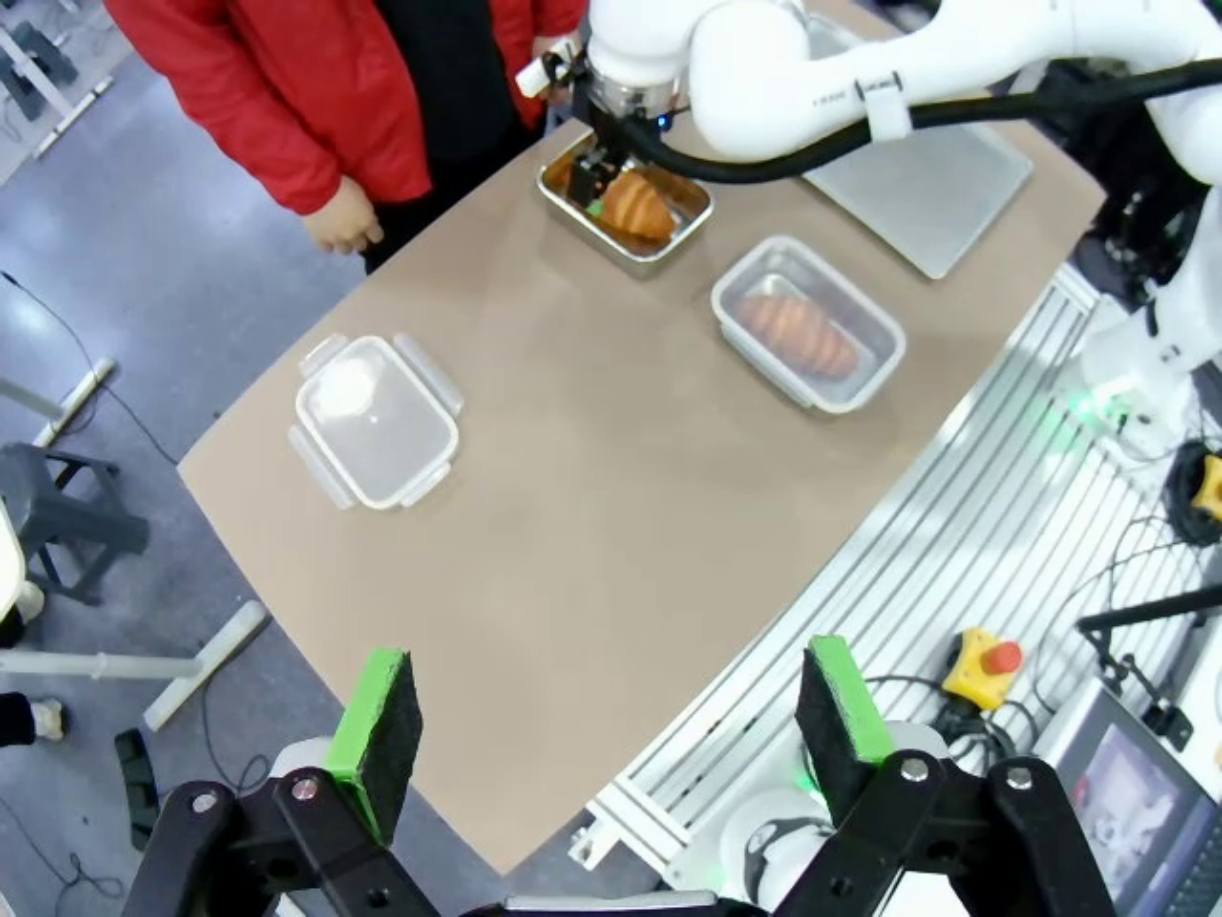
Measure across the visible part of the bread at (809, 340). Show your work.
True size: about 13.1 cm
Edge pixels: (759, 296), (848, 374)
Apparent size = sqrt((848 - 759)^2 + (374 - 296)^2) = 118 px
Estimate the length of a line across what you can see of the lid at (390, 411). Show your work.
True size: about 13.7 cm
Edge pixels: (328, 463), (424, 384)
Apparent size = sqrt((424 - 328)^2 + (463 - 384)^2) = 124 px
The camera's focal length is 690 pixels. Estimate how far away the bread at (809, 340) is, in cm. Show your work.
Depth = focal length * true size / apparent size = 690 * 13.1 / 118 = 76.6 cm
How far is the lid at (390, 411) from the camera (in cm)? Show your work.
Depth = focal length * true size / apparent size = 690 * 13.7 / 124 = 76.2 cm
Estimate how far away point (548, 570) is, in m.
0.682
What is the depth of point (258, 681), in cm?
153.3
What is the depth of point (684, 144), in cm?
81.7
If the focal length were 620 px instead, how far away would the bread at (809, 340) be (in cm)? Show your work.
Depth = focal length * true size / apparent size = 620 * 13.1 / 118 = 68.8 cm
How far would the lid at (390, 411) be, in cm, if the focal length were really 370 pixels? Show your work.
Depth = focal length * true size / apparent size = 370 * 13.7 / 124 = 40.9 cm
